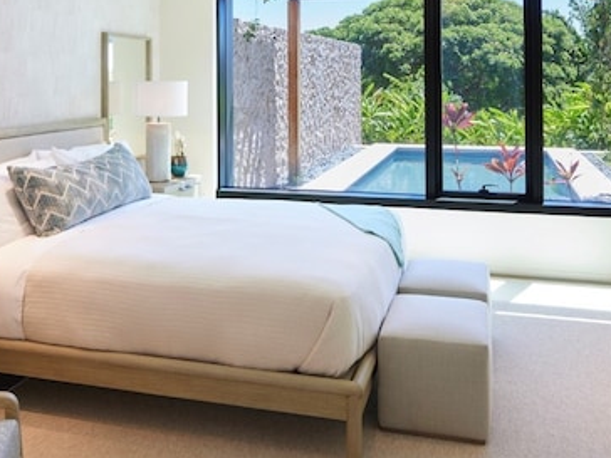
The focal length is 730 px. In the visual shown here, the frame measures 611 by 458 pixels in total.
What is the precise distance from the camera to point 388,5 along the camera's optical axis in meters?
5.55

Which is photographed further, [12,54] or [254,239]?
[12,54]

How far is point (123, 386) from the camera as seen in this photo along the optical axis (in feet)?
9.34

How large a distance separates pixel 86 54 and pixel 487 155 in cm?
294

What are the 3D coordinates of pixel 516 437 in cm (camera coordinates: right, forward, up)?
(80, 285, -80)

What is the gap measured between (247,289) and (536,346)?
1.85 meters

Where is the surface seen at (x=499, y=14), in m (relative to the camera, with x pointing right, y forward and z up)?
(1.38, 5.31, 1.53)

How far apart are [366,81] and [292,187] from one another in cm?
102

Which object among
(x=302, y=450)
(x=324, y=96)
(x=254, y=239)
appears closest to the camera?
(x=302, y=450)

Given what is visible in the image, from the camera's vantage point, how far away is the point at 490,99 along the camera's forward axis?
5.41m

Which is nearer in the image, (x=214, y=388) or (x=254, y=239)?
(x=214, y=388)

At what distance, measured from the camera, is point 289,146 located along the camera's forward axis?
595 cm

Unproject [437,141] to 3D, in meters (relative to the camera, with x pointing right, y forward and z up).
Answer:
(0.99, 5.57, 0.66)

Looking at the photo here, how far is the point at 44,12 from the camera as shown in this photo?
427cm

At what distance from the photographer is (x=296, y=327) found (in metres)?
2.67

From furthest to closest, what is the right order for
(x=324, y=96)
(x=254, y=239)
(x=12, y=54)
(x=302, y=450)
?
1. (x=324, y=96)
2. (x=12, y=54)
3. (x=254, y=239)
4. (x=302, y=450)

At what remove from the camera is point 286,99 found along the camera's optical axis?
5881 mm

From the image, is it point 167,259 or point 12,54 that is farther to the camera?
point 12,54

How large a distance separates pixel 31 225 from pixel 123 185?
0.73 metres

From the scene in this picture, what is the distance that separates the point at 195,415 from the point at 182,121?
3.41 m

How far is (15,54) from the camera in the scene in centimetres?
402

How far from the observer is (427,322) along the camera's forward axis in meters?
2.93

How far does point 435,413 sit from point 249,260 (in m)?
0.93
